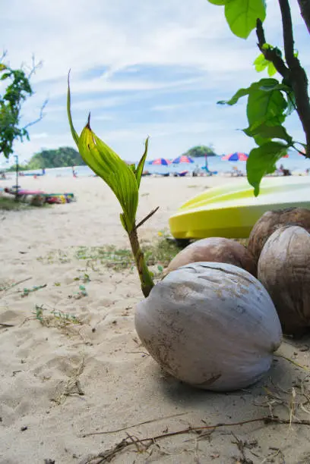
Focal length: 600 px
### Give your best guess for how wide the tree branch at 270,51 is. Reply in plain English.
Around 0.03 m across.

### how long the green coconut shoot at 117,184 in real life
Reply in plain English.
around 0.39 m

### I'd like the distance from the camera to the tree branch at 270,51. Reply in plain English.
1.23 m, roughly.

